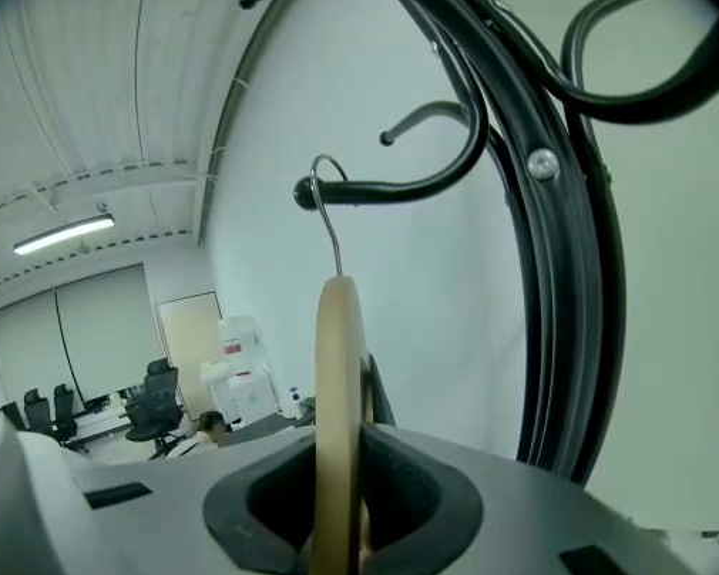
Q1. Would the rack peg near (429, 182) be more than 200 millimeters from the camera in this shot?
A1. No

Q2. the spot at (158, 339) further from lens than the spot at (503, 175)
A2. Yes

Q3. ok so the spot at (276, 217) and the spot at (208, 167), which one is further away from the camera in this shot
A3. The spot at (208, 167)

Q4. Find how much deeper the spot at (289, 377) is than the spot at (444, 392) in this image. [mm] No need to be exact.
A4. 702 millimeters

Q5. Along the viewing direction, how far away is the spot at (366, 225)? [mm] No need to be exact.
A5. 525 millimeters

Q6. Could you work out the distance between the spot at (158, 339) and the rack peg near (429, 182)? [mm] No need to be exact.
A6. 4053 millimeters

